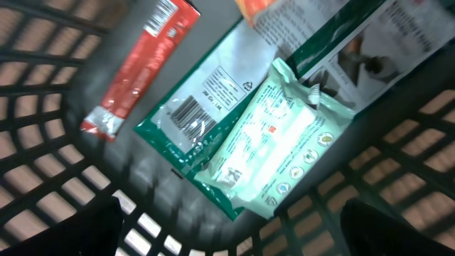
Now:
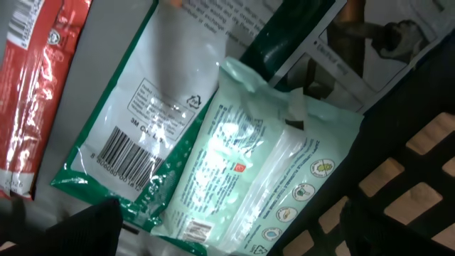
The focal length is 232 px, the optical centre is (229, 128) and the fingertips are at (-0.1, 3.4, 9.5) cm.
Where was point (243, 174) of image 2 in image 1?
[273, 134]
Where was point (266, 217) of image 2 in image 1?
[282, 172]
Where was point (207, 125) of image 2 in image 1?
[257, 97]
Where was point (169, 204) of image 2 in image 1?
[215, 155]
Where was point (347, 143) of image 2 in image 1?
[343, 125]
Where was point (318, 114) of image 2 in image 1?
[327, 104]
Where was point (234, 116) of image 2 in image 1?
[275, 93]
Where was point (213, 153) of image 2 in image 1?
[257, 116]
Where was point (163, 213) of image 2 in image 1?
[207, 163]
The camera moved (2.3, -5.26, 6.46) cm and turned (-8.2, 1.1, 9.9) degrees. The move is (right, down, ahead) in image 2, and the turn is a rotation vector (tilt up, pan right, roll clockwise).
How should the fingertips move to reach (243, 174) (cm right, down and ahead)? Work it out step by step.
Match in image 1: (273, 134)
Lens distortion: small
With the camera's turn undone = (273, 134) rotated by (8.2, -1.1, -9.9) degrees = (266, 94)
Shift in y = 94 - 174 = -80 px
Pixels from centre = 94 - 128 = -34 px
Depth = (focal length * move down - pixels from centre * move ahead) / shift = (232 * (-5.26) - (-34) * 6.46) / (-80) = (-1220.32 - (-219.64)) / (-80) = -1000.68 / (-80) = 12.5 cm
Right of the camera = (x - centre x) * depth / focal length = (243 - 229) * 12.5 / 232 = 0.8 cm
Down from the camera = (y - centre y) * depth / focal length = (174 - 128) * 12.5 / 232 = 2.5 cm
From the fingertips = (right, down, depth) - fingertips = (0.8, 2.5, 12.5) - (-0.1, 3.4, 9.5) = (0.9, -0.9, 3.0) cm
Is that point where the fingertips would close? no
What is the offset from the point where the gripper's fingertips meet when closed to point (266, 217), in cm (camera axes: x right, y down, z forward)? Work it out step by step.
Match in image 1: (282, 172)
Lens distortion: small
With the camera's turn undone = (282, 172) rotated by (8.2, -1.1, -9.9) degrees = (280, 129)
Shift in y = 129 - 217 = -88 px
Pixels from centre = 129 - 128 = 1 px
Depth = (focal length * move down - pixels from centre * move ahead) / shift = (232 * (-5.26) - 1 * 6.46) / (-88) = (-1220.32 - 6.46) / (-88) = -1226.78 / (-88) = 13.9 cm
Right of the camera = (x - centre x) * depth / focal length = (266 - 229) * 13.9 / 232 = 2.2 cm
Down from the camera = (y - centre y) * depth / focal length = (217 - 128) * 13.9 / 232 = 5.3 cm
From the fingertips = (right, down, depth) - fingertips = (2.2, 5.3, 13.9) - (-0.1, 3.4, 9.5) = (2.3, 1.9, 4.4) cm
Is that point where the fingertips would close? no
